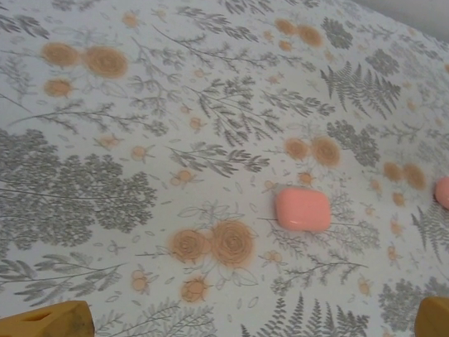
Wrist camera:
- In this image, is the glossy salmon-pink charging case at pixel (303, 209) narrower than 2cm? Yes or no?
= no
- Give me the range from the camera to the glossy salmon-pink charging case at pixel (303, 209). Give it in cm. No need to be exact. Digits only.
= 33
